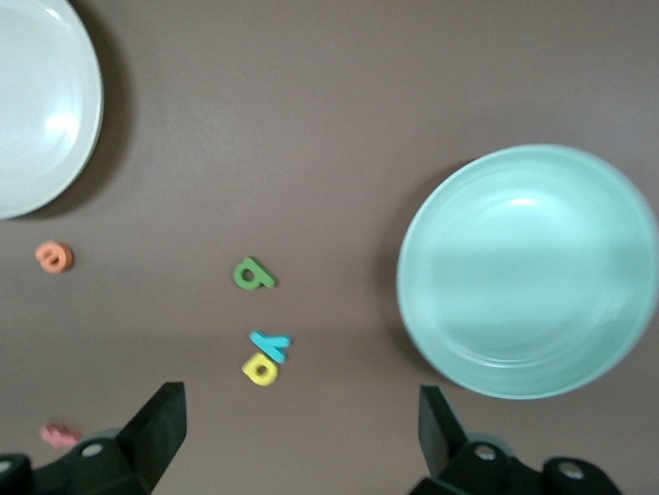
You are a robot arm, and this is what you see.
Panning which way, right or left, would be sensible if you want the green plate at (529, 271) centred in the shot?
1) right 2) left
=> 1
After a horizontal flip (left swapped with right), which half of the image would the part of the cream plate at (36, 103) be in, left or right?
1) left 2) right
=> 2
